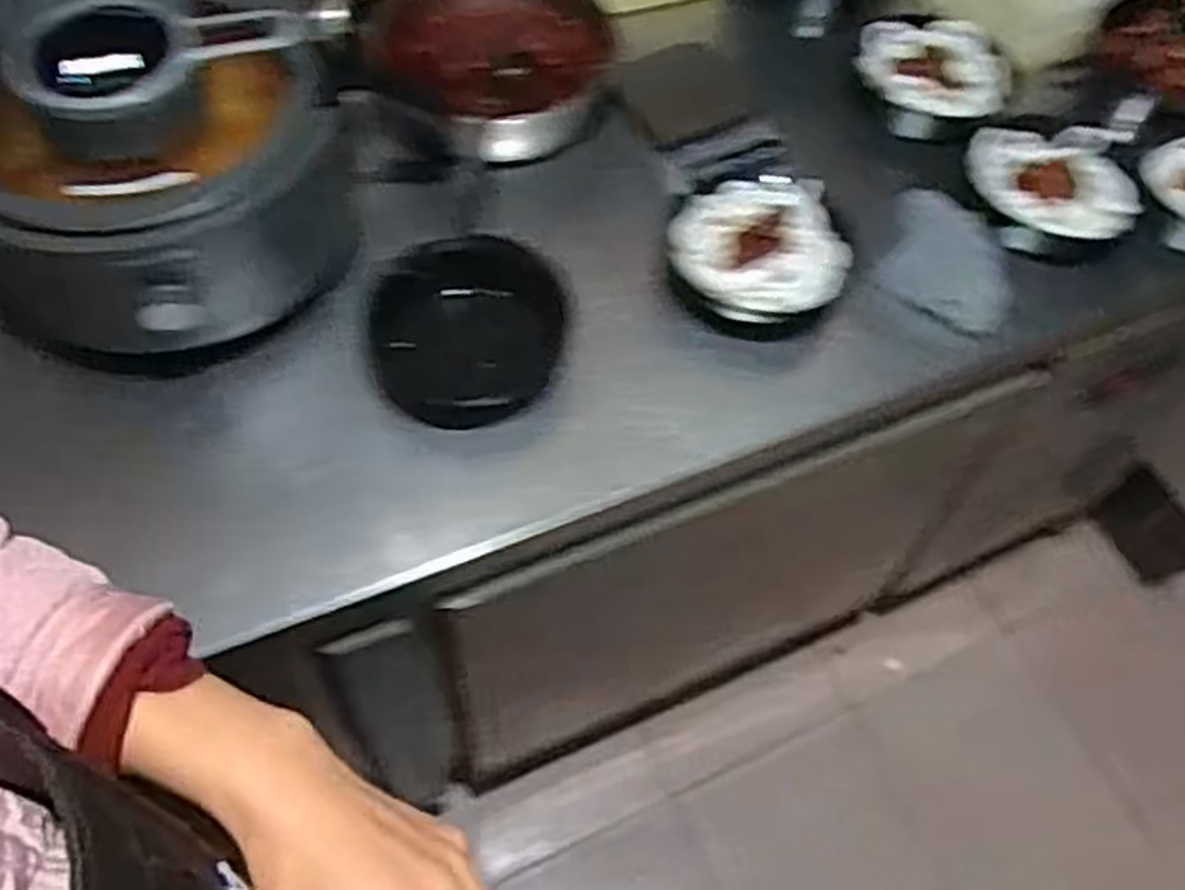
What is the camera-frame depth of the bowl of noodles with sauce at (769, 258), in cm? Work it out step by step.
Edges: (663, 255), (853, 255)
Real span across the view ≈ 16.9 cm
Span in the image = 853 - 663 = 190 px
Focal length ≈ 990 px
Distance from the camera = focal length × real span / span in the image = 990 × 16.9 / 190 = 88.1 cm
